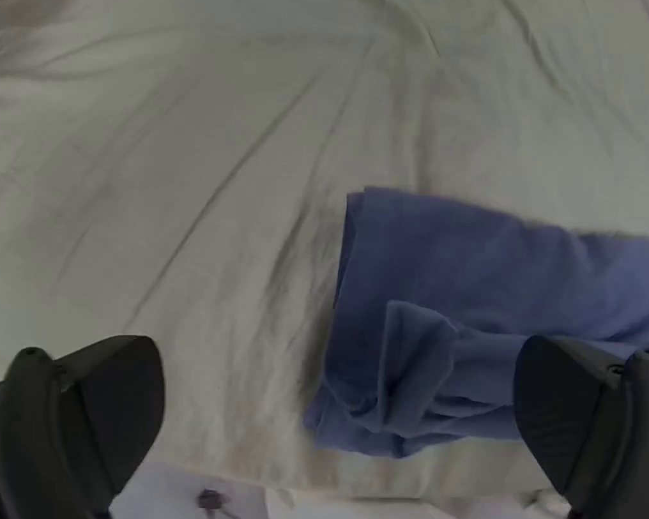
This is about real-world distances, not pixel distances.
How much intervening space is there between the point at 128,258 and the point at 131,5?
24.2 cm

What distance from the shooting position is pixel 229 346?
0.617 ft

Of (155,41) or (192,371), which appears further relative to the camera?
(155,41)

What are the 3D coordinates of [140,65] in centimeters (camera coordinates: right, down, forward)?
(-14.3, -14.0, 22.6)

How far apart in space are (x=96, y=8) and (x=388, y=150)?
0.305 meters

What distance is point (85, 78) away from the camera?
21.7 centimetres

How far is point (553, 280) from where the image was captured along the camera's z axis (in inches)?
8.18

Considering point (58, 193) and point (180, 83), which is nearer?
point (58, 193)

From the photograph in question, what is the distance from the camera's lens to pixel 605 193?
0.239 meters

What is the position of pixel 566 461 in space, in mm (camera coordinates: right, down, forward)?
(52, 49, 63)

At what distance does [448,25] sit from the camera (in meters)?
0.275

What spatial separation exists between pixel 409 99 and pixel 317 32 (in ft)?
0.318

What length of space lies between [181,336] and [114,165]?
11.5 cm

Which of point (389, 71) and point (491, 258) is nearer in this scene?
point (491, 258)

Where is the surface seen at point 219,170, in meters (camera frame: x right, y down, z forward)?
(-0.064, -0.052, 0.209)

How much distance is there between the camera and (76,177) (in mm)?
197

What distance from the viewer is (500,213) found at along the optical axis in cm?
21.9

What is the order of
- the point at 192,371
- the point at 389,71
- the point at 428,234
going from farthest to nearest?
the point at 389,71
the point at 428,234
the point at 192,371

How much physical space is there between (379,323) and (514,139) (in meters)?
0.176

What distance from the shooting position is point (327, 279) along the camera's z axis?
0.200 meters

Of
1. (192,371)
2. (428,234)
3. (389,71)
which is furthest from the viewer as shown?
(389,71)

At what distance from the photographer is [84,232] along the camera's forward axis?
18.9cm

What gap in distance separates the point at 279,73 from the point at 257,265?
5.53 inches
